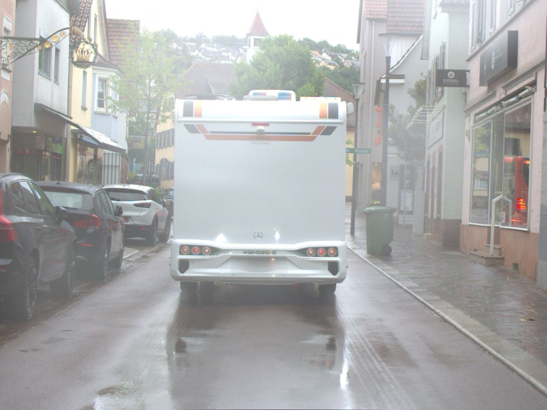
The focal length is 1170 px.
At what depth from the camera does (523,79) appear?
2126 cm

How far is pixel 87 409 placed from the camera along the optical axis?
7.96 metres

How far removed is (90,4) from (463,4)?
17.0 m

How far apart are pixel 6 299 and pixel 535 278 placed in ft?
30.0

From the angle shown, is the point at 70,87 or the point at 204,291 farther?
the point at 70,87

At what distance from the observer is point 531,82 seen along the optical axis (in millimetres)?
20418

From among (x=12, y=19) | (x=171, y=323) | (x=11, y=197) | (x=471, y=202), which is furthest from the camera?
(x=12, y=19)

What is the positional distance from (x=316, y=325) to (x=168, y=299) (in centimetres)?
214

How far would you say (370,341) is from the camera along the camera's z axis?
38.4 feet

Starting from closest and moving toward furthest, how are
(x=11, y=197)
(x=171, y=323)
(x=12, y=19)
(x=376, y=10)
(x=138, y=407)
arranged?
(x=138, y=407) → (x=11, y=197) → (x=171, y=323) → (x=12, y=19) → (x=376, y=10)

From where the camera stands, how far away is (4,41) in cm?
3326

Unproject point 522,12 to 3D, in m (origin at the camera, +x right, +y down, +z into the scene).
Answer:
(4.55, -3.49, 21.34)

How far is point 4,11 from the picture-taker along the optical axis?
3292cm

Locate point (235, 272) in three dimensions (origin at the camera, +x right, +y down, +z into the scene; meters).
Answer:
(-0.48, 0.83, 14.54)

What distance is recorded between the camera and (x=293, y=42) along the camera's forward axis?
233 feet

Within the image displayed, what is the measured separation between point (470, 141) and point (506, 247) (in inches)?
370

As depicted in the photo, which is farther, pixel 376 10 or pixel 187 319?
pixel 376 10

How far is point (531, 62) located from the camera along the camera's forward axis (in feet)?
68.0

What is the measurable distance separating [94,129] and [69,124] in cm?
264

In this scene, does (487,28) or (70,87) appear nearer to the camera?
(487,28)

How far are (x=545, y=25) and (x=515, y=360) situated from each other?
10498 mm

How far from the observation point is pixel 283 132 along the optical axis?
14624mm

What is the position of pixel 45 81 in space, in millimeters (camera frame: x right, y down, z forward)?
(-7184, -3856, 36875)
